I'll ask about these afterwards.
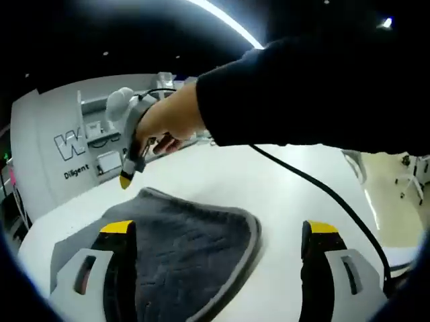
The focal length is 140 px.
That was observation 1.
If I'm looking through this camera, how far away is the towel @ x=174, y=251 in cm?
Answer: roughly 15.0 cm
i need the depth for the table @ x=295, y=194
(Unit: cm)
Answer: roughly 22.3 cm
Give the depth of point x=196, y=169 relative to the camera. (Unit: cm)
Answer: roughly 53.7 cm
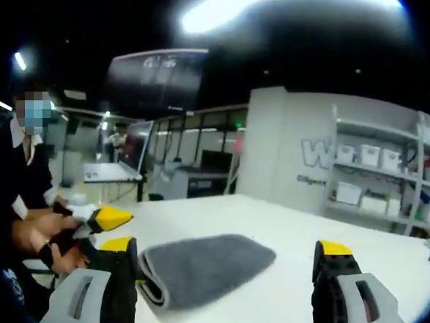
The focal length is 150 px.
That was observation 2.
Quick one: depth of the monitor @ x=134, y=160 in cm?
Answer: roughly 67.0 cm
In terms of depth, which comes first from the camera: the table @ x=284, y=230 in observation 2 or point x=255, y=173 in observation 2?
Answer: the table @ x=284, y=230 in observation 2
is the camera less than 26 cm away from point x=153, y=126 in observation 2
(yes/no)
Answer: no
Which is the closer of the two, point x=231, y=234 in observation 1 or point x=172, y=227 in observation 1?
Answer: point x=231, y=234 in observation 1
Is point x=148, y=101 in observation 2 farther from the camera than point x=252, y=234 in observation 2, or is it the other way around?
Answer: point x=148, y=101 in observation 2
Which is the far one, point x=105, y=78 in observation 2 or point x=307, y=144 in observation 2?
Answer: point x=307, y=144 in observation 2
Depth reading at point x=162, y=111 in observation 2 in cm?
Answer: roughly 65.5 cm
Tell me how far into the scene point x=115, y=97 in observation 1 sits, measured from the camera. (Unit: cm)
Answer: roughly 15.8 cm
